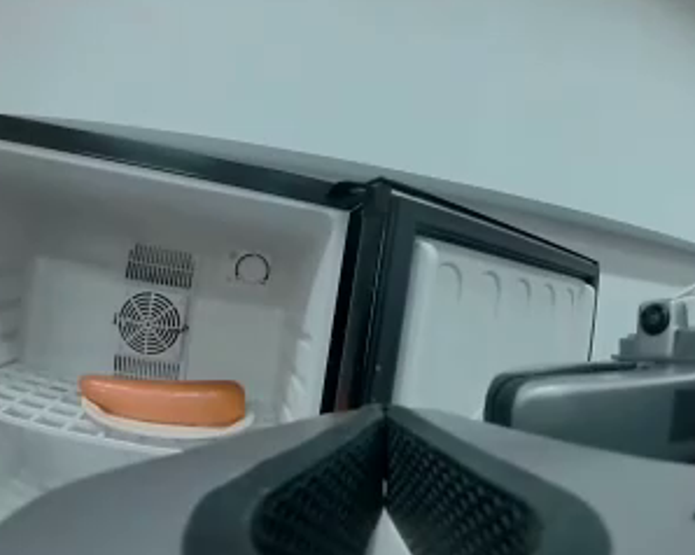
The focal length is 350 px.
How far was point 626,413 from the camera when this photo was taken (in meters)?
0.096

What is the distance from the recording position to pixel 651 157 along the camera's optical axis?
802mm

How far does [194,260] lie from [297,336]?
0.654ft

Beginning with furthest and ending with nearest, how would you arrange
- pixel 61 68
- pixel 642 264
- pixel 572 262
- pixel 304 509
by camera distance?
pixel 642 264, pixel 61 68, pixel 572 262, pixel 304 509

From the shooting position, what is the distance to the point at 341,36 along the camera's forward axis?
0.718m

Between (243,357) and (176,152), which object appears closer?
(176,152)

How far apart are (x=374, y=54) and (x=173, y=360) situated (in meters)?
0.750

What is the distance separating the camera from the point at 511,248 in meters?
0.335

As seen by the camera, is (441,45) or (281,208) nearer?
(281,208)

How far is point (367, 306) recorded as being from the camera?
0.258m

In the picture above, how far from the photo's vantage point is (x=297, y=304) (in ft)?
1.275

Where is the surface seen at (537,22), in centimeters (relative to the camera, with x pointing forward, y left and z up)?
(75.1, -53.2, 71.2)

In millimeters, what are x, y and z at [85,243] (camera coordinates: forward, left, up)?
(411, 347, 36)

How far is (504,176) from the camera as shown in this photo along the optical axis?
75.9 cm

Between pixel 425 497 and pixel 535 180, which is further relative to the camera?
pixel 535 180

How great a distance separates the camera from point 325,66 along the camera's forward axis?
2.349 feet

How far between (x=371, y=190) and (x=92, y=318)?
0.405 meters

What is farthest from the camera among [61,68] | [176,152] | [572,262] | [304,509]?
[61,68]

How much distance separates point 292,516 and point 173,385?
12.09 inches

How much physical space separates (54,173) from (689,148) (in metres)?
1.543

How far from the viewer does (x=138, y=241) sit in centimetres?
43.2

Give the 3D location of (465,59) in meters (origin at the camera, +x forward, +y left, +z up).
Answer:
(0.744, -0.290, 0.541)

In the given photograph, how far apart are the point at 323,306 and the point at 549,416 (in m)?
0.215
